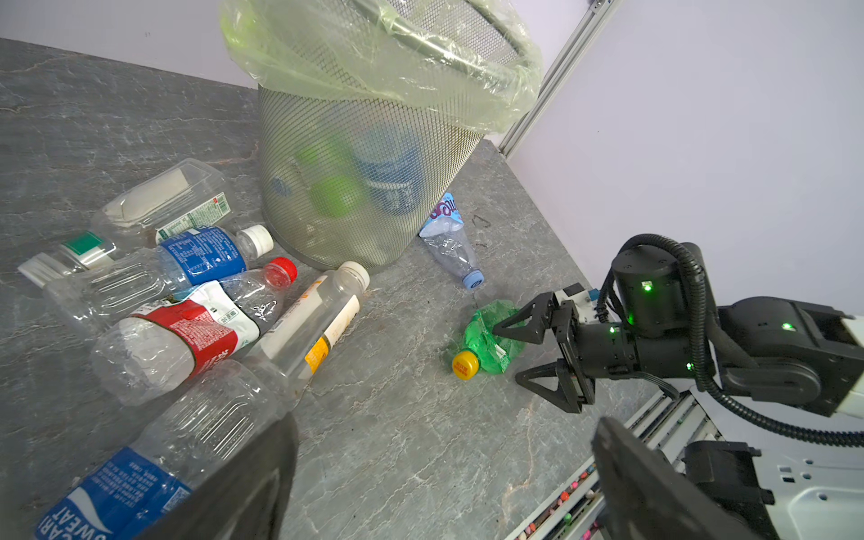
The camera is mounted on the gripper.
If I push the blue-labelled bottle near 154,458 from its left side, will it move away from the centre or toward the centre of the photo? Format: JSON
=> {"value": "toward the centre"}
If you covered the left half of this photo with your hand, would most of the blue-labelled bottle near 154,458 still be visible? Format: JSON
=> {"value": "no"}
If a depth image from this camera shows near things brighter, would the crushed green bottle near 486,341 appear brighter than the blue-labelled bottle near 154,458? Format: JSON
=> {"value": "no"}
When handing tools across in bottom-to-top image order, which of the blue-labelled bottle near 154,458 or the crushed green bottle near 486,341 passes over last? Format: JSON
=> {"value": "the crushed green bottle"}
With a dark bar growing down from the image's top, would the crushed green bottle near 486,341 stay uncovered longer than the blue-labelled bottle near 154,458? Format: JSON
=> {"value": "no"}
